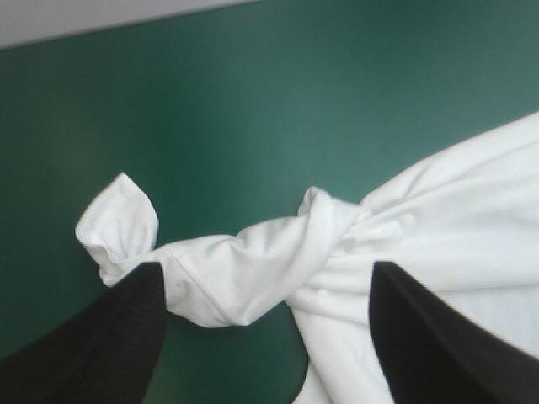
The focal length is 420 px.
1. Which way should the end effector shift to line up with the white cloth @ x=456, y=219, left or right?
Right.
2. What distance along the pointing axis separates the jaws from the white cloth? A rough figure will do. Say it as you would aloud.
Eighteen centimetres.
